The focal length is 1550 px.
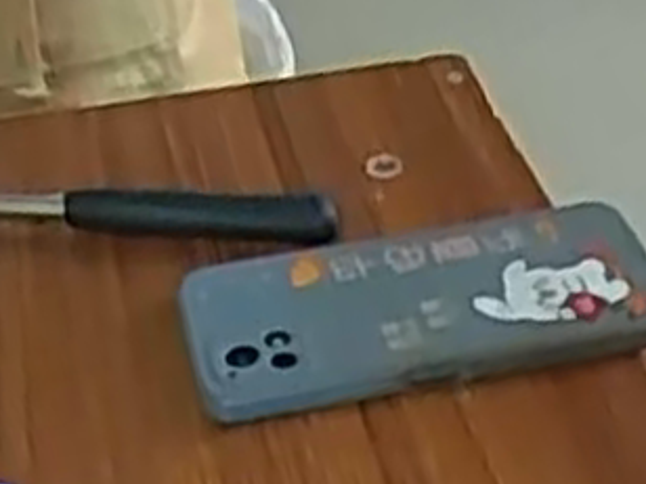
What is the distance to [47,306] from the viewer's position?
567 mm

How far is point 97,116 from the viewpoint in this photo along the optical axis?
0.665 metres

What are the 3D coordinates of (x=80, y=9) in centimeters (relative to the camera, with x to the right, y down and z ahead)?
(-11.0, -10.5, 70.2)

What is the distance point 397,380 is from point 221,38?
0.979ft

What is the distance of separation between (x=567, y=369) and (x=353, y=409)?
0.072m

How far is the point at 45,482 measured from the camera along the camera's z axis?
0.483m

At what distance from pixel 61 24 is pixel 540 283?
276 millimetres

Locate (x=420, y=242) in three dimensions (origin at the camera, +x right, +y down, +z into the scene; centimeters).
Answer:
(3.5, 0.0, 56.3)

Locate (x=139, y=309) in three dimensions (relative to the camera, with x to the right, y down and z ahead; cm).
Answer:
(-6.7, 2.4, 56.4)

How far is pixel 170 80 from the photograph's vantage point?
0.746 m

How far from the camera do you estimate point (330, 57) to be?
7.615ft

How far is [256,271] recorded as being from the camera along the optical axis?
1.807 feet

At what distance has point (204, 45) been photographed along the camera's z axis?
0.751 m

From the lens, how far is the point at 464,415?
19.88 inches

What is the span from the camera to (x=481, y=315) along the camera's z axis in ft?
1.730
